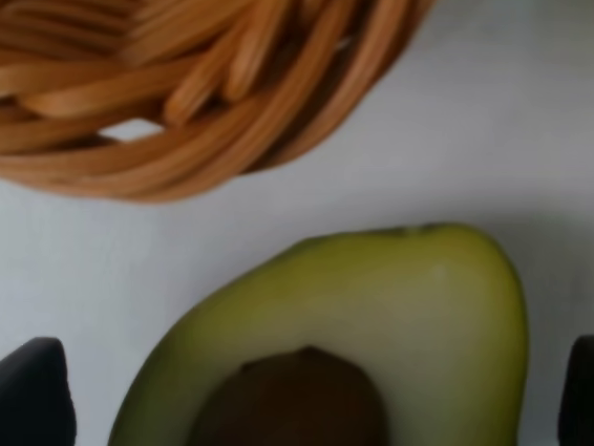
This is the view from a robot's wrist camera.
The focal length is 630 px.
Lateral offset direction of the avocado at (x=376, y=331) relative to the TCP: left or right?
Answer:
right
